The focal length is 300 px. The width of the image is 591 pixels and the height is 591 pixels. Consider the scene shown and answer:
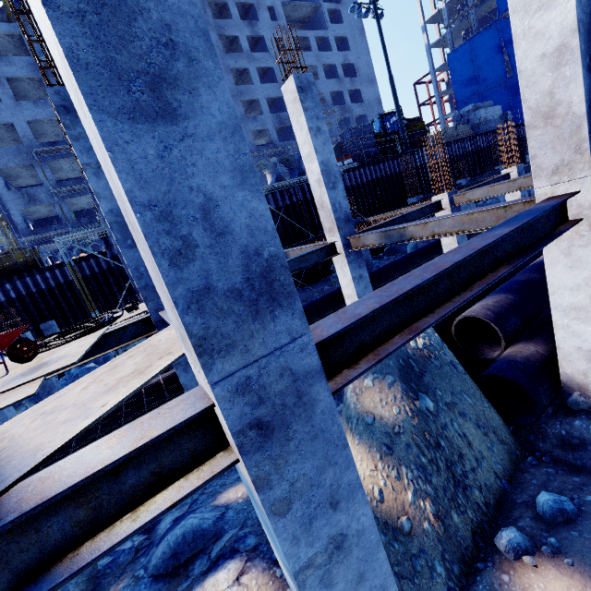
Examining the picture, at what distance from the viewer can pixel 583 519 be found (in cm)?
356

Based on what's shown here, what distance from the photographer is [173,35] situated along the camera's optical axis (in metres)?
1.27

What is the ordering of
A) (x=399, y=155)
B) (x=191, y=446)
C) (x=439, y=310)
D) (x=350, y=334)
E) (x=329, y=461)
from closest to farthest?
1. (x=191, y=446)
2. (x=329, y=461)
3. (x=350, y=334)
4. (x=439, y=310)
5. (x=399, y=155)

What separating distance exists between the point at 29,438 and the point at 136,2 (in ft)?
7.84

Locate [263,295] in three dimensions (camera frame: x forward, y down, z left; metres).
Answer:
(1.52, 0.00, 0.16)

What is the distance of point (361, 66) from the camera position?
50.5 m

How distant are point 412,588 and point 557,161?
18.1 feet

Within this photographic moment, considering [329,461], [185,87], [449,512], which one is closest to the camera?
[185,87]

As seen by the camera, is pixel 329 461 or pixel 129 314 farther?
pixel 129 314

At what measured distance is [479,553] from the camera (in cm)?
362

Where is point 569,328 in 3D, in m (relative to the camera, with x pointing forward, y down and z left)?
(4.45, 0.49, -4.12)

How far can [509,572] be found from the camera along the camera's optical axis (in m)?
3.25

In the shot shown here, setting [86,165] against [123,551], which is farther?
[123,551]

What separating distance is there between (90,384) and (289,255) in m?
9.20

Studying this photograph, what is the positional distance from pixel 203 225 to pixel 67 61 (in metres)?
0.74

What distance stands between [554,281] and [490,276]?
2361 millimetres

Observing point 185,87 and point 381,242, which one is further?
point 381,242

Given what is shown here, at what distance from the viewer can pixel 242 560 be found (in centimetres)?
454

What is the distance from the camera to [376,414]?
13.5ft

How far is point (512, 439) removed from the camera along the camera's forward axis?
487 cm

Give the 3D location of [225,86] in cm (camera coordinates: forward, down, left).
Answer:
(139, -98, 33)

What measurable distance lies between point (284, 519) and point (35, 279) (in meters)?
23.3

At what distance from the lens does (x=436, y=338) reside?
17.4 ft
